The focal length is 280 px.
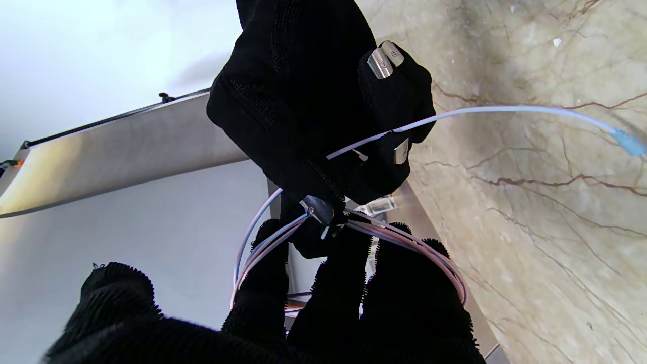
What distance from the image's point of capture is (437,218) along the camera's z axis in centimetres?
47.4

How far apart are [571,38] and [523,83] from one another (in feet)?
0.158

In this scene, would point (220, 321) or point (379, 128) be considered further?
point (220, 321)

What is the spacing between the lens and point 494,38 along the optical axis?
0.768 ft

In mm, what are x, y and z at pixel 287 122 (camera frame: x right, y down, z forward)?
(-12, -28, 112)

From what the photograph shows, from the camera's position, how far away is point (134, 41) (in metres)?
1.302

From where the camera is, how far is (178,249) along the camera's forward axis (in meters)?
0.605

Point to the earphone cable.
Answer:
(394, 234)

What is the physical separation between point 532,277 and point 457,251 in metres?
0.160

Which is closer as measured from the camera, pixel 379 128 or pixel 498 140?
pixel 379 128

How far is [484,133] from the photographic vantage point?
0.930 feet

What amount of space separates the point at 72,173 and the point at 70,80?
0.900 meters

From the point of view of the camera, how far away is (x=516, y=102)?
0.758 feet

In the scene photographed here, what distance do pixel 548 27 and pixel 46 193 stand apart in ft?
3.693

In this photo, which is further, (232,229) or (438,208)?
(232,229)

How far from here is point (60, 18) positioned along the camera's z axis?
1.183m

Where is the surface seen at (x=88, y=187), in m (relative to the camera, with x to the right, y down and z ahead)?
(-0.646, -0.013, 0.779)

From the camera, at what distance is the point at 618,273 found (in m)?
0.182
